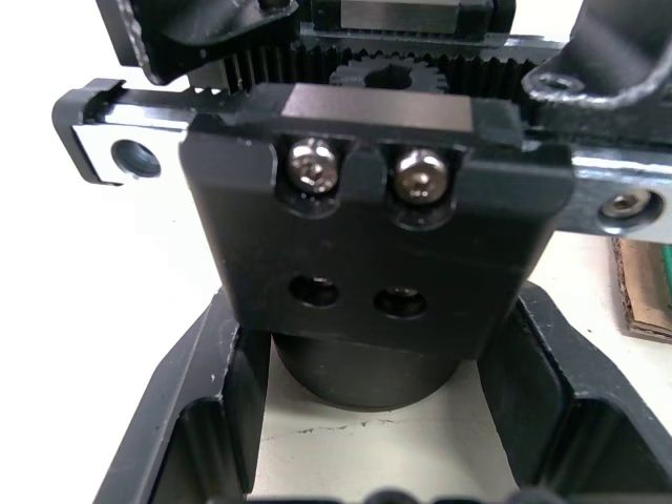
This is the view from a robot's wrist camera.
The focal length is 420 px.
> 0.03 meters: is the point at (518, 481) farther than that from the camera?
yes
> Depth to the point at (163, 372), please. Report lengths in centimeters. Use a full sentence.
The point at (163, 372) appears at a camera distance of 6.2 centimeters.
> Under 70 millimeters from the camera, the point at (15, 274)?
no
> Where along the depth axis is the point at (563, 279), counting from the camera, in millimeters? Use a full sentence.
The camera sees the point at (563, 279) at a depth of 108 millimeters.
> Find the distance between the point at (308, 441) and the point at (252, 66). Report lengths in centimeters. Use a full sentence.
The point at (308, 441) and the point at (252, 66) sit about 7.0 centimeters from each other.
